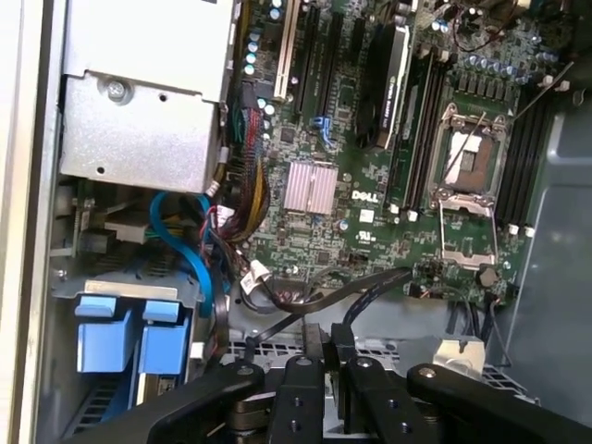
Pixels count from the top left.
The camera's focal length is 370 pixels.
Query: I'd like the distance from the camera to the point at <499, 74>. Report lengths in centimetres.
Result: 34.8
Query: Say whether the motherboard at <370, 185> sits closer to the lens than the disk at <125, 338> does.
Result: No
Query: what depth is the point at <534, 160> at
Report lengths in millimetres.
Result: 371
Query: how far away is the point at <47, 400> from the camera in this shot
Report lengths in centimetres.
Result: 19.5
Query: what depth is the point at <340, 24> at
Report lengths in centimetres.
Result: 30.4
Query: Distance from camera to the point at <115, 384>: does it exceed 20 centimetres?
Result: Yes
